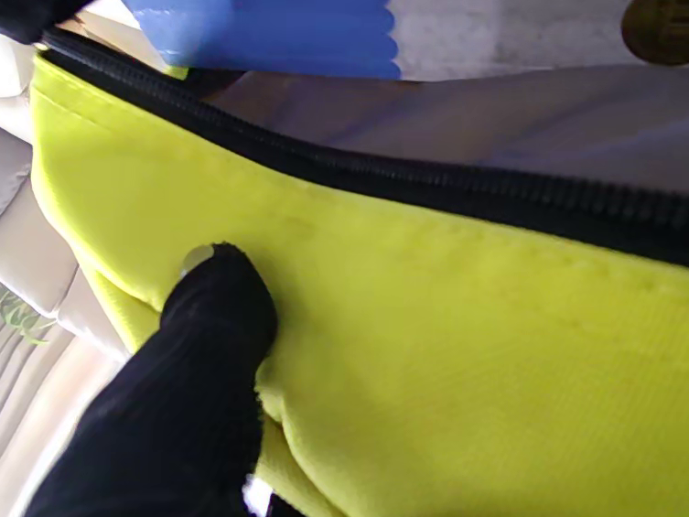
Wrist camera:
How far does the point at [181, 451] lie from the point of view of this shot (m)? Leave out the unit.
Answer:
0.062
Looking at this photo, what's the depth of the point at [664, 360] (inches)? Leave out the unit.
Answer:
2.8
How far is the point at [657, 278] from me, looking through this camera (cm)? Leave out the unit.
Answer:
7.4
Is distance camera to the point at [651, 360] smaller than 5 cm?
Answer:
Nope.
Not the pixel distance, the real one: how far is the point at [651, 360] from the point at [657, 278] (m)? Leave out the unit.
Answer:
0.012
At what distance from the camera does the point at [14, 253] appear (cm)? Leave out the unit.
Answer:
67.4
